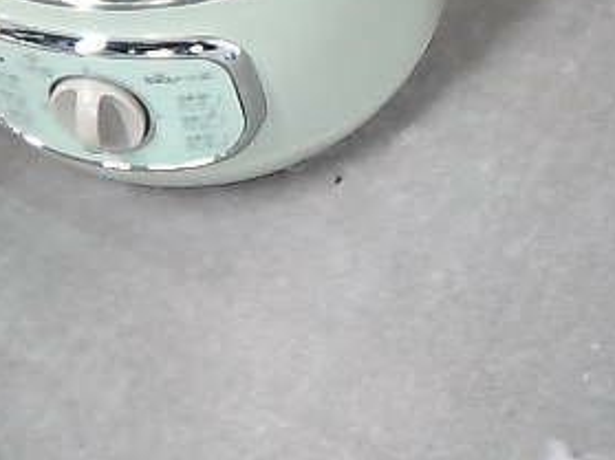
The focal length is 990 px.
i need the depth for the point at <406, 53>
Measure in millimetres. -> 451 millimeters or so.
camera to the point at <190, 377> distance pls
Measure in millimetres. -> Estimated at 426 millimeters.
How far does the camera sit from the point at <159, 155>? Measure in millimetres. -> Close to 414 millimeters.
depth of the point at <369, 377>
Measure in millimetres. -> Estimated at 421 millimeters.
The point at <589, 267> or the point at <120, 89>, farther from camera? -> The point at <589, 267> is further away.
